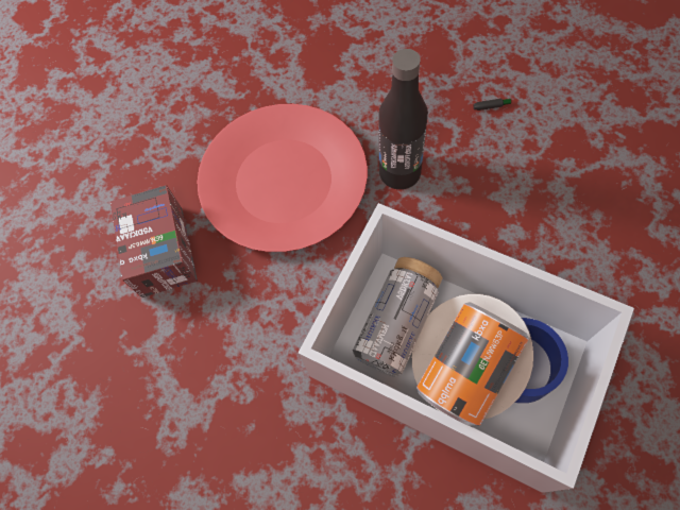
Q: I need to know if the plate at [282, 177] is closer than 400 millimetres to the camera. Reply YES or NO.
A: NO
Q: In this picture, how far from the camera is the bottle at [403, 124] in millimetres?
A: Maybe 713 millimetres.
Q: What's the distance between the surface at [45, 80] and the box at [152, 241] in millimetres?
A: About 415 millimetres, straight-line.
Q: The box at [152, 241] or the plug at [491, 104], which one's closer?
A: The box is closest.
